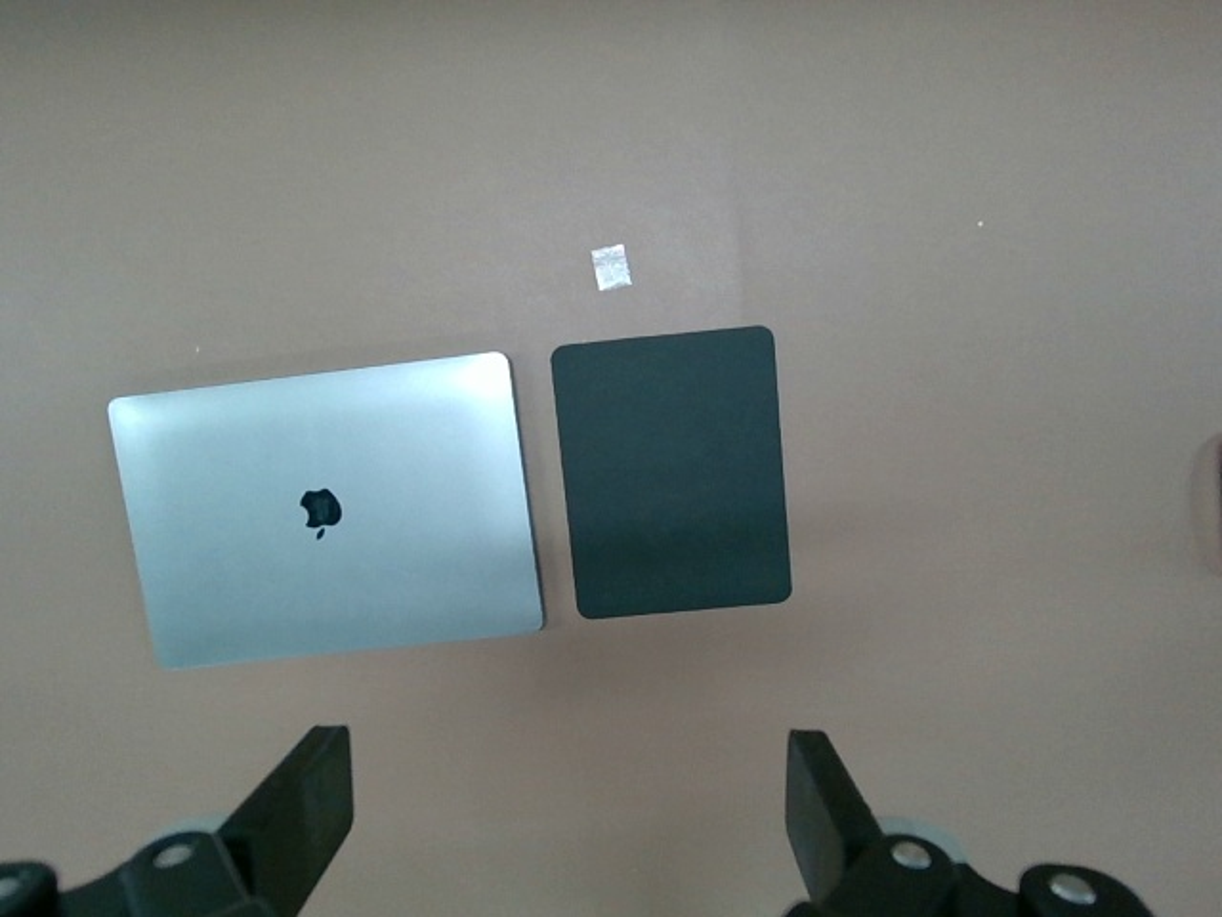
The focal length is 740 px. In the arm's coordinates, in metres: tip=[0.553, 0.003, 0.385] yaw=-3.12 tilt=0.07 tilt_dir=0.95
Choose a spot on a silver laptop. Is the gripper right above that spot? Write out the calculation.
Silver laptop: pixel (329, 511)
Spot straight below the gripper: (624, 476)
Error right in the picture: about -0.218 m
Error up in the picture: about -0.020 m
Picture right, in the arm's axes = (cos(yaw), sin(yaw)) = (cos(-3.12), sin(-3.12)) = (-1.000, -0.022)
Picture up, in the arm's axes = (-sin(yaw), cos(yaw)) = (0.022, -1.000)
Move = error right * picture right + error up * picture up = -0.218 * (-1.000, -0.022) + (-0.020) * (0.022, -1.000) = (0.218, 0.025) m
Goal = tip + move = (0.553, 0.003) + (0.218, 0.025) = (0.771, 0.028) m
Length of the move = sqrt(0.218^2 + 0.025^2) = 0.219 m
Lined up (within 0.02 m)? 0.219 >= 0.02, so no
